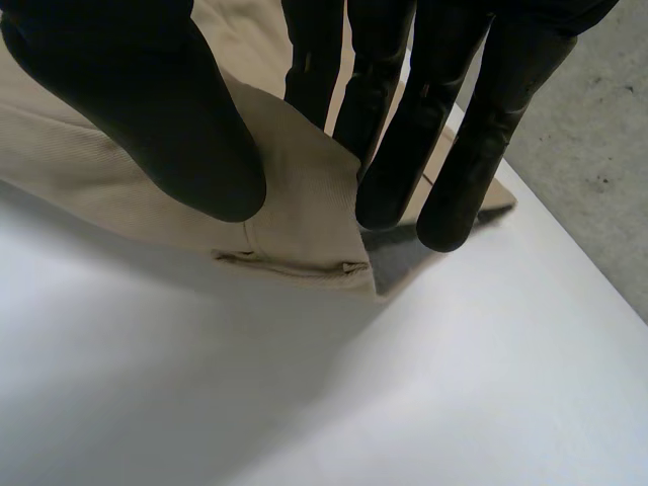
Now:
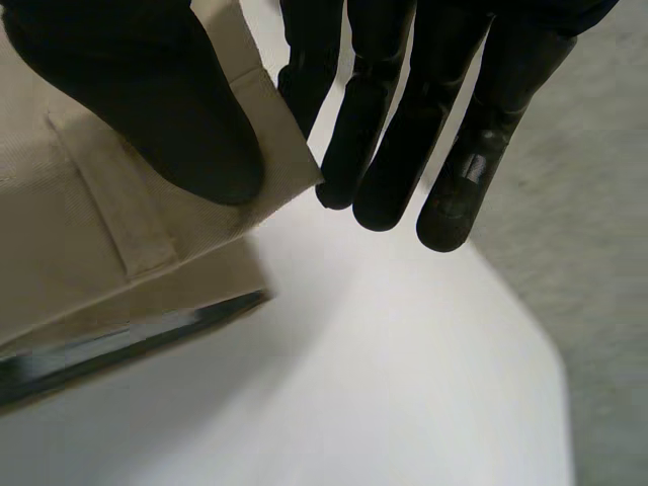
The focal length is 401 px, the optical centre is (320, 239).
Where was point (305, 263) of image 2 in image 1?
[500, 348]
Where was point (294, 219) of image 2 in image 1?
[485, 299]
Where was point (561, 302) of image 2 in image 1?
out of view
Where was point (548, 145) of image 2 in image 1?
out of view
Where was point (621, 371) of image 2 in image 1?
out of view
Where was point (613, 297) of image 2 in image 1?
out of view
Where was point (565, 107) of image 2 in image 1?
out of view
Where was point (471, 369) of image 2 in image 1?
out of view
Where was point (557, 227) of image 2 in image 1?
out of view
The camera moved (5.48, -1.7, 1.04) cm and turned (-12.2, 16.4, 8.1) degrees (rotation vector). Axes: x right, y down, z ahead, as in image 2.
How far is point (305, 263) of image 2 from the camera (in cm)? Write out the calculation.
In image 1: (500, 348)
Lens distortion: small
Corrected for the turn = (500, 348) rotated by (12.2, -16.4, -8.1) degrees = (378, 239)
Parallax in x = 378 - 305 = 73 px
Pixels from centre = 378 - 320 = 58 px
Depth = (focal length * move right - pixels from centre * move ahead) / parallax = (401 * 5.48 - 58 * 1.04) / 73 = (2197.48 - 60.32) / 73 = 2137.16 / 73 = 29.3 cm
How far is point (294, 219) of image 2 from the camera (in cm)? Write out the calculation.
In image 1: (485, 299)
Lens distortion: small
Corrected for the turn = (485, 299) rotated by (12.2, -16.4, -8.1) degrees = (362, 197)
Parallax in x = 362 - 294 = 68 px
Pixels from centre = 362 - 320 = 42 px
Depth = (focal length * move right - pixels from centre * move ahead) / parallax = (401 * 5.48 - 42 * 1.04) / 68 = (2197.48 - 43.68) / 68 = 2153.8 / 68 = 31.7 cm
